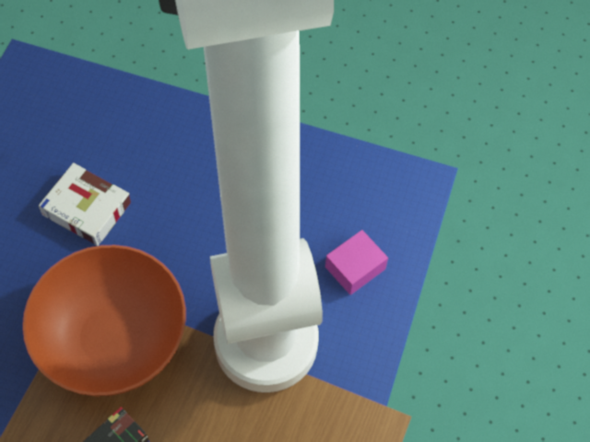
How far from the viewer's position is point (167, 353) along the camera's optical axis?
1.146 meters

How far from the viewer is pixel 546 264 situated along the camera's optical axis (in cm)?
224.2

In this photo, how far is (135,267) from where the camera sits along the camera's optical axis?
1.192 metres

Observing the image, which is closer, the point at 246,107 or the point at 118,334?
the point at 246,107

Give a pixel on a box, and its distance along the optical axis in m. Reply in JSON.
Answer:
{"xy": [85, 203], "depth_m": 1.240}

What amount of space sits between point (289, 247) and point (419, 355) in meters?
1.259

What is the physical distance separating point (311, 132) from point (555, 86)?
52.06 inches

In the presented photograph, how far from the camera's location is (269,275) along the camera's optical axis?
37.63 inches

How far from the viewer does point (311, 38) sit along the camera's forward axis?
252.6 cm

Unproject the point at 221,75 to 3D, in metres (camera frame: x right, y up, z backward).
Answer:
(-0.054, 0.107, -0.733)

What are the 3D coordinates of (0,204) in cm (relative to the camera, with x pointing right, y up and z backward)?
(-37.4, 2.1, -126.7)

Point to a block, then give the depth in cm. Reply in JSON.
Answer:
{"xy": [356, 262], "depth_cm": 120.4}

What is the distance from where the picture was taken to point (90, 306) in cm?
119.8

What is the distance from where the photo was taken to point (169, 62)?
8.143 ft

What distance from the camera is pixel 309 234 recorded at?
4.122 ft

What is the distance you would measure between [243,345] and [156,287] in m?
0.142

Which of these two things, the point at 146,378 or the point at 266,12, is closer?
the point at 266,12

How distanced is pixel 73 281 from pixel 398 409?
3.481 ft

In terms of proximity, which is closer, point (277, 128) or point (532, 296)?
point (277, 128)
